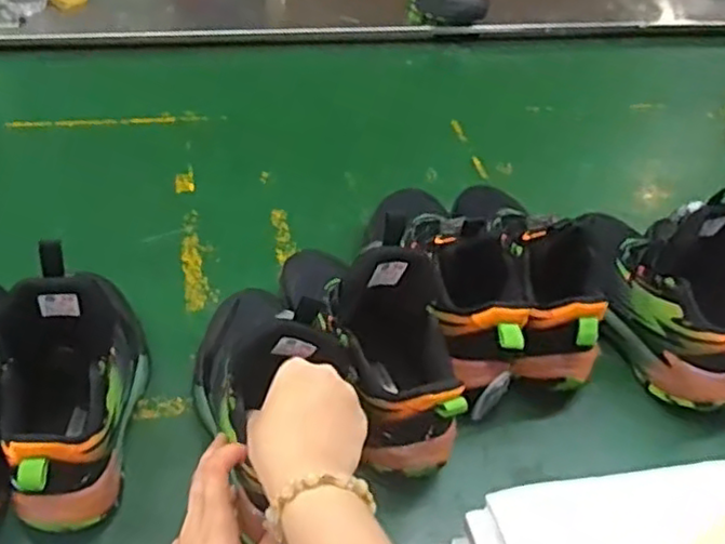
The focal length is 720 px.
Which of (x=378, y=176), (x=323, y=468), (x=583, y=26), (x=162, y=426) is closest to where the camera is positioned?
(x=323, y=468)

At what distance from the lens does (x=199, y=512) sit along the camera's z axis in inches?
17.43

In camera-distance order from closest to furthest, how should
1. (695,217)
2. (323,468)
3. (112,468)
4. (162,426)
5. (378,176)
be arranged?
(323,468)
(112,468)
(162,426)
(695,217)
(378,176)

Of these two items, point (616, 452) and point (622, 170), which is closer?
point (616, 452)

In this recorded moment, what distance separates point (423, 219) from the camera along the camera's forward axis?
733 mm

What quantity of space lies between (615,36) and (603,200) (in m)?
0.38

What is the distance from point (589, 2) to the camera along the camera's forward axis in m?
1.29

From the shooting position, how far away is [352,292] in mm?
563

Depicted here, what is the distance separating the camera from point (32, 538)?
0.50 meters

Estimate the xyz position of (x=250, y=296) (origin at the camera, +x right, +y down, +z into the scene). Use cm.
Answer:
(-10.1, 2.2, 62.3)

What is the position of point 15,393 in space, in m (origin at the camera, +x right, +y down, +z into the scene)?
(-0.250, 0.087, 0.483)

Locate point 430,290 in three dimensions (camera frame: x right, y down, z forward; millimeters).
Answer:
(53, 16, 623)

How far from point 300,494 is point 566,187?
672 millimetres

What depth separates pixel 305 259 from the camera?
68.3 cm

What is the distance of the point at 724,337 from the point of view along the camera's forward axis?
655mm

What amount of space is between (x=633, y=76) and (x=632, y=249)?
48.2 cm

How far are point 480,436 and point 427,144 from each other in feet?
1.42

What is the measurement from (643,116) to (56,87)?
829 mm

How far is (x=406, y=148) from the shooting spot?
934 millimetres

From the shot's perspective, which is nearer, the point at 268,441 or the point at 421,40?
the point at 268,441

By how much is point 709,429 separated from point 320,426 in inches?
17.15

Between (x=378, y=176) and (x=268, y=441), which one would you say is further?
(x=378, y=176)

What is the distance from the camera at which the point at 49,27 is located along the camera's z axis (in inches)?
40.29
